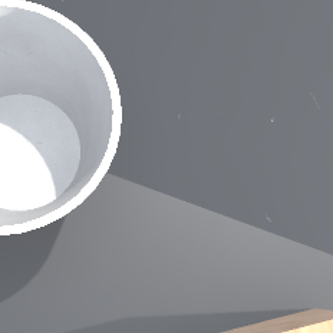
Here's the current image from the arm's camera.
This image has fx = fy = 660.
Operator: Please tell me the depth of pixel (158, 274) as seen from the camera.
Robot: 30.8 centimetres.
Operator: Estimate how far from the lens pixel (55, 2) is.
Robot: 32.5 centimetres.
Operator: Could you estimate how far pixel (175, 5) is from the camera?
Robot: 33.2 centimetres.
Operator: Check whether the distance from the camera to pixel (174, 155) is below 10 centimetres.
Robot: Nope.
